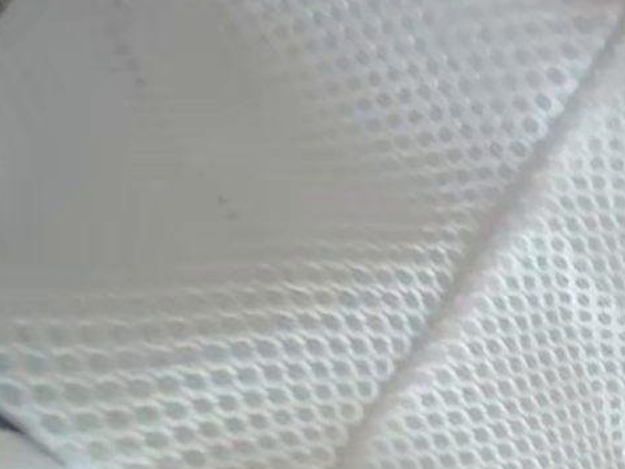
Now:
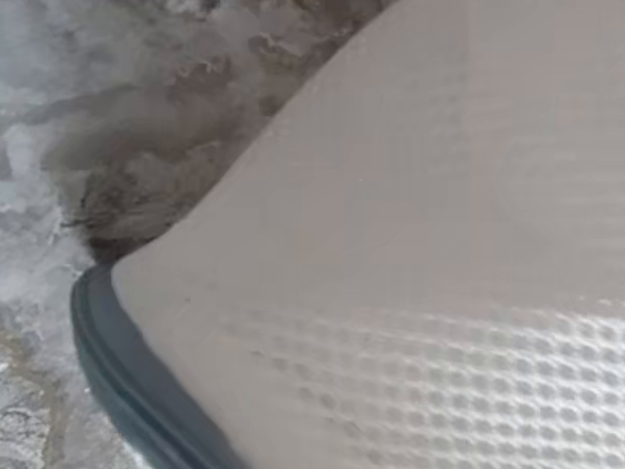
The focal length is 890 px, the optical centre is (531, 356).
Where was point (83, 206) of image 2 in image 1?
hidden
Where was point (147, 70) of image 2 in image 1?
hidden
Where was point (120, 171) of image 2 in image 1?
hidden
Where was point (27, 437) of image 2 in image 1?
out of view
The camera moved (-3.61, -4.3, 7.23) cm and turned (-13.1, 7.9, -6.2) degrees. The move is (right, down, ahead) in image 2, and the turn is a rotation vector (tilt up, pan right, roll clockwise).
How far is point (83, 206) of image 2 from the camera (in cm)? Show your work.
Match in image 1: hidden, so can't triangulate
Estimated depth ≈ 19.5 cm
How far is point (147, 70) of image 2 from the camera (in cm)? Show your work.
Match in image 1: hidden, so can't triangulate
Estimated depth ≈ 18.4 cm
